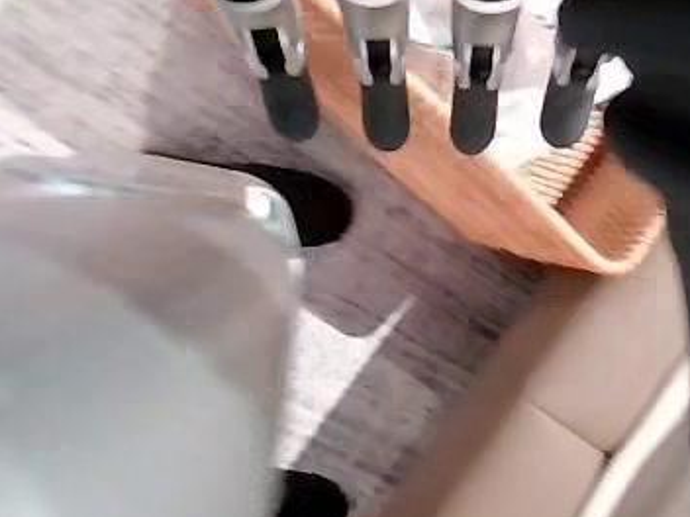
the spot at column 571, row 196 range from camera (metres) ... 0.554
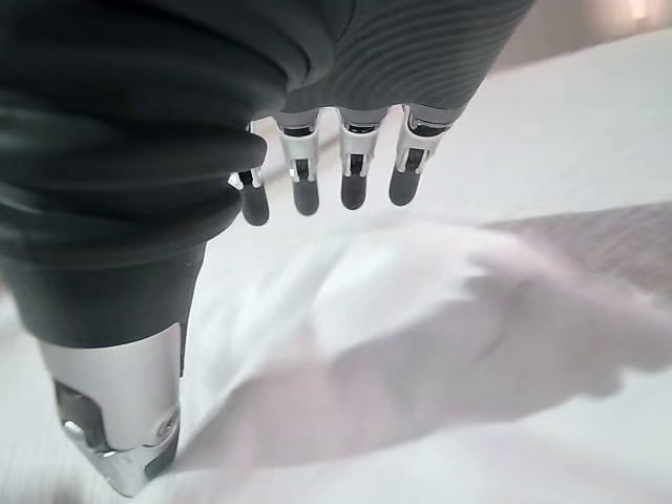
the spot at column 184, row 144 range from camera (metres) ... 0.050
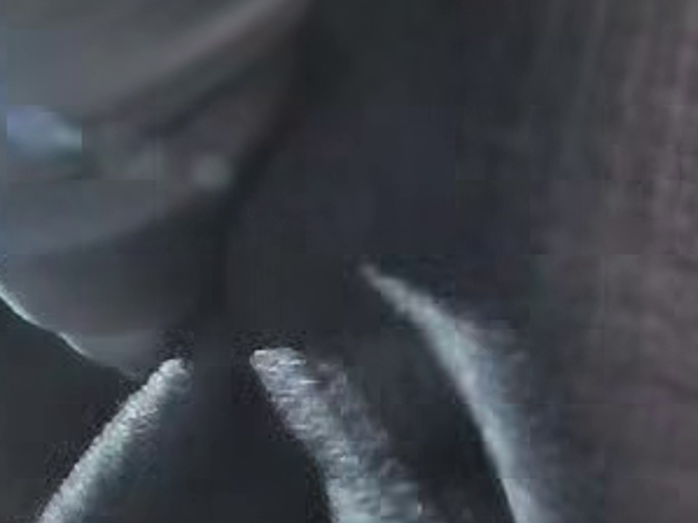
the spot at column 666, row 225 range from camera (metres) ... 0.054
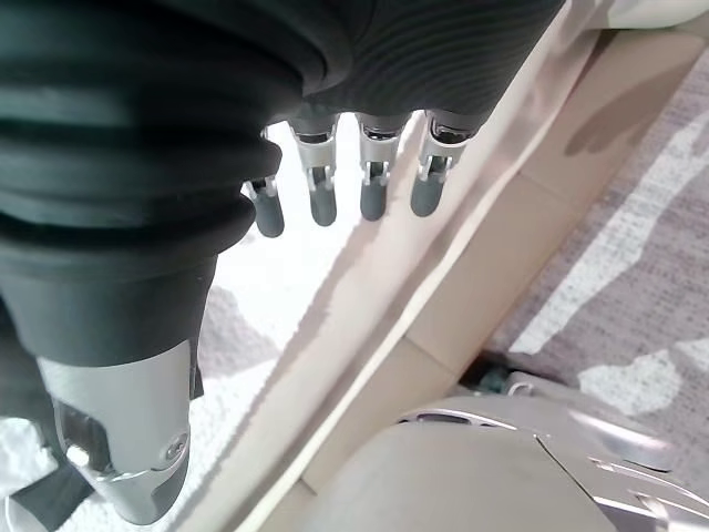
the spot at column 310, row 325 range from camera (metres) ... 0.294
